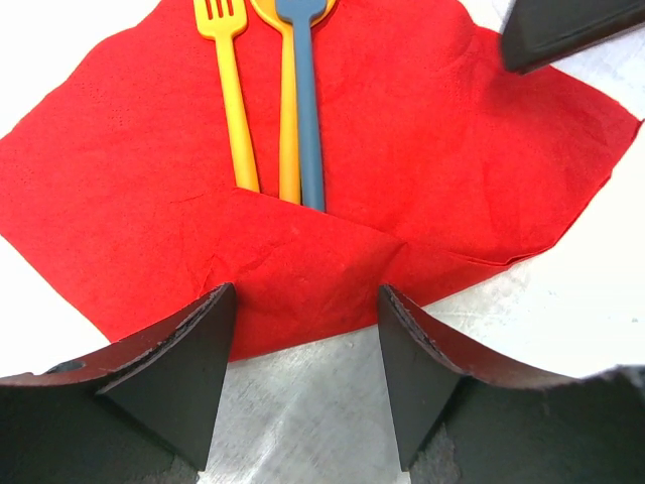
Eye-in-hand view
Starting a slow downward pan at the top of the picture, which would a viewer see before the other: the orange-yellow spoon at (x=272, y=17) or the blue fork at (x=307, y=118)? Answer: The orange-yellow spoon.
Pushing the yellow fork at (x=225, y=22) rightward: does that bring it nearer the image centre? Answer: Yes.
For someone behind the camera facing the same way, is the yellow fork at (x=225, y=22) on their right-hand side? Answer: No.
Which has less clearance from the photo's top edge, the blue fork at (x=307, y=118) or the orange-yellow spoon at (x=272, y=17)? Answer: The orange-yellow spoon.
